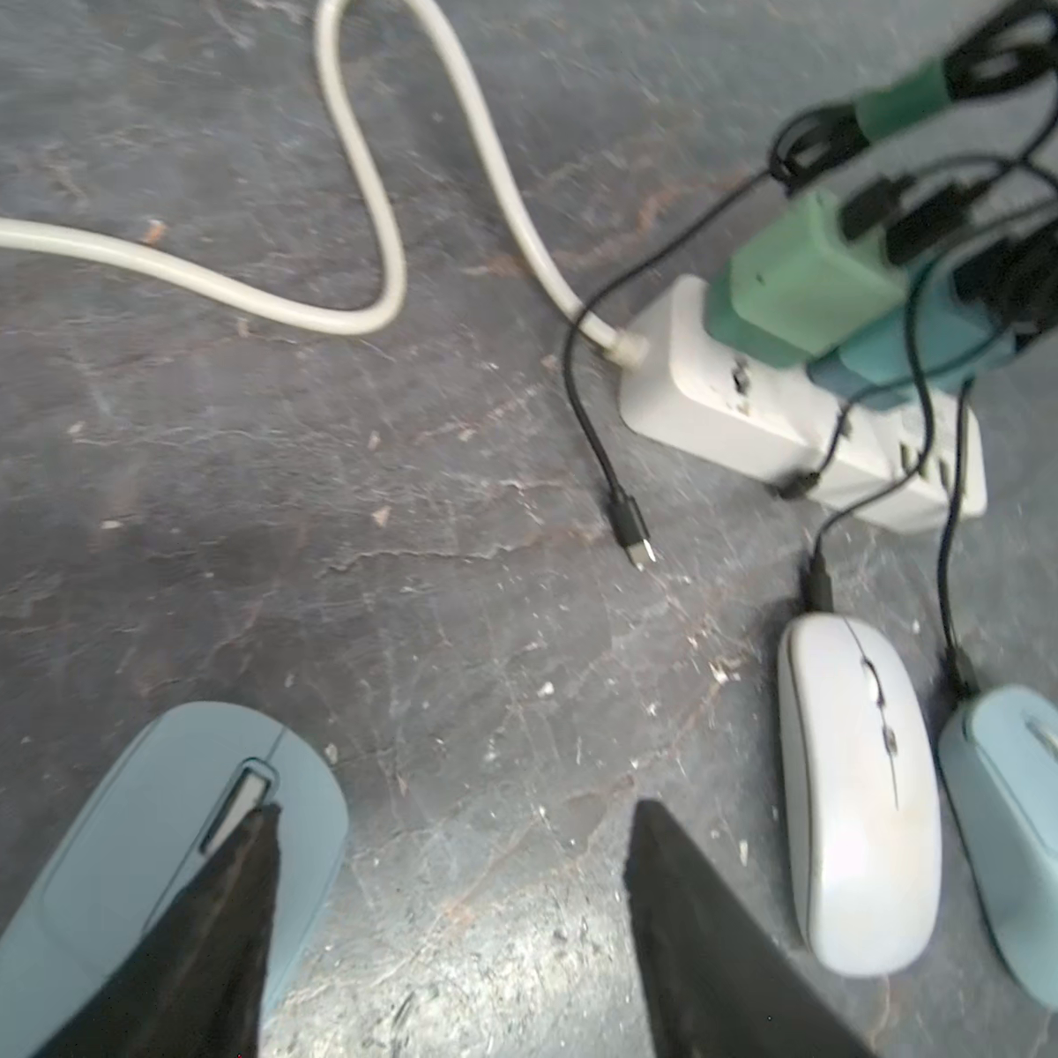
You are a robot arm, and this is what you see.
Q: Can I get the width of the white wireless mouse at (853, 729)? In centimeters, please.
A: Around 5.2 cm.
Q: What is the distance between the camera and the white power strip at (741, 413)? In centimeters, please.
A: Around 20.9 cm.
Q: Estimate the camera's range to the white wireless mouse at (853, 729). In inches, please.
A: Around 7.9 in.
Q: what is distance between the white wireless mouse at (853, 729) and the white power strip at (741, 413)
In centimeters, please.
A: Around 10.7 cm.
